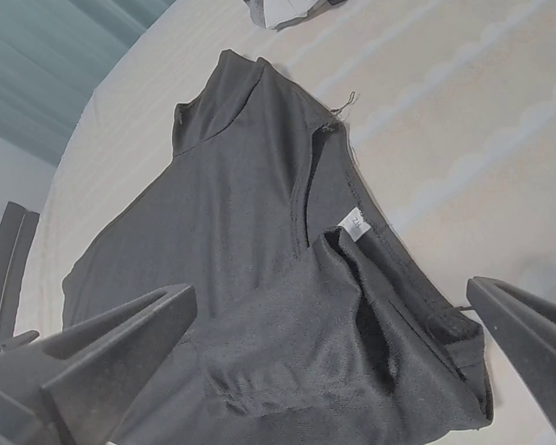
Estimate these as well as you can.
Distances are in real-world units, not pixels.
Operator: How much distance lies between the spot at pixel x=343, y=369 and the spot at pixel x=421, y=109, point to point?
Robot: approx 18.0 cm
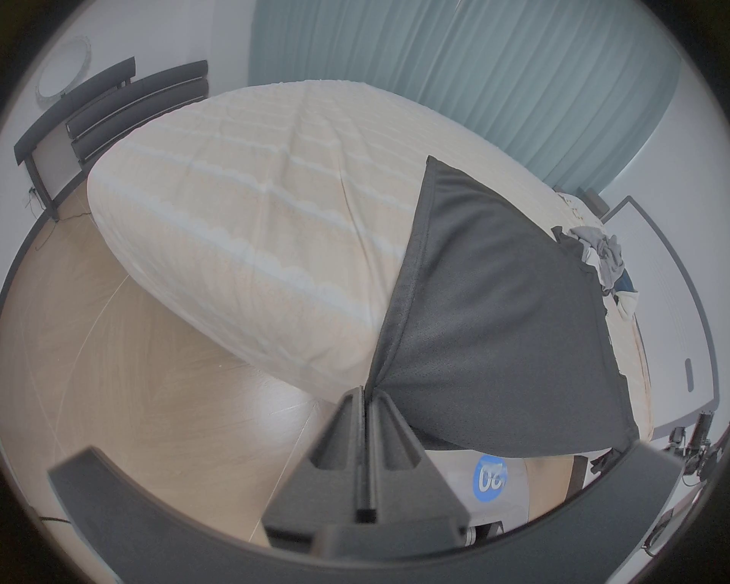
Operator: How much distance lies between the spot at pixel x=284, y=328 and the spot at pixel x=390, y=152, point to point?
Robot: approx 33.2 cm
